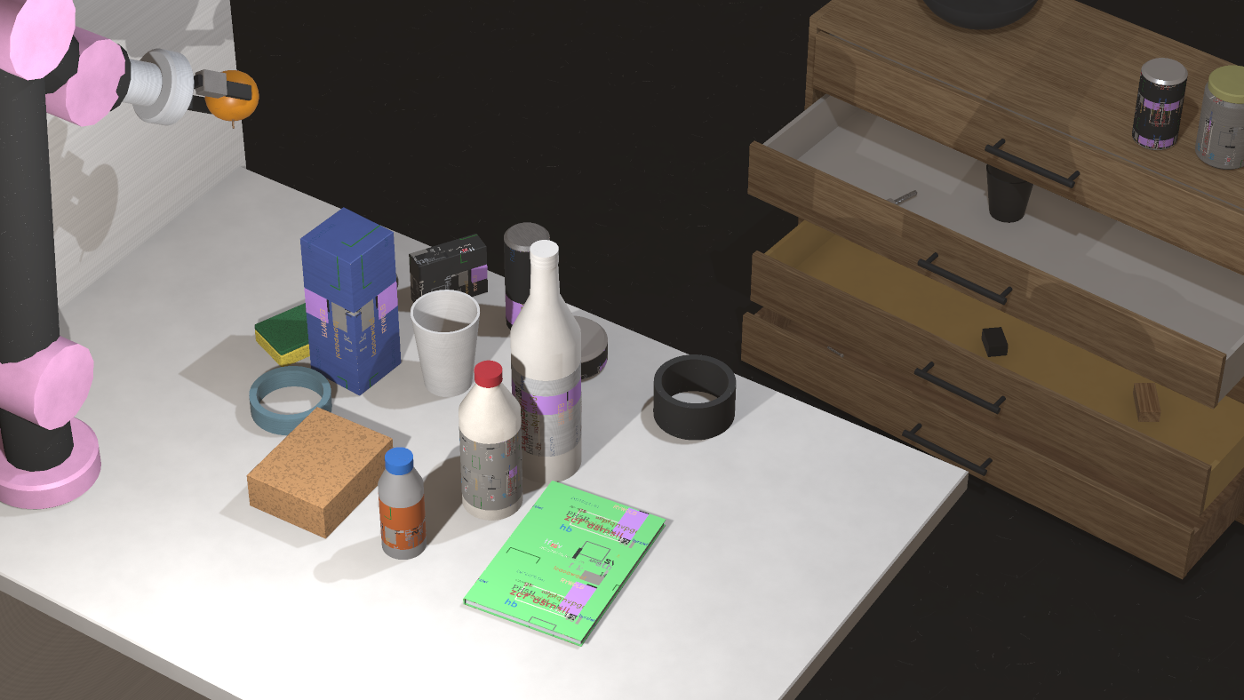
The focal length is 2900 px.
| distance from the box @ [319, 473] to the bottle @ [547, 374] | 0.28 m |
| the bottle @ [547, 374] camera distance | 3.11 m |
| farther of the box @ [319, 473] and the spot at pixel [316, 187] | The spot at pixel [316, 187] |
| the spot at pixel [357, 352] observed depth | 3.28 m |
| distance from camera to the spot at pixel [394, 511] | 3.07 m |
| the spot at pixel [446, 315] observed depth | 3.32 m |
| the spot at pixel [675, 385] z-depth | 3.32 m |
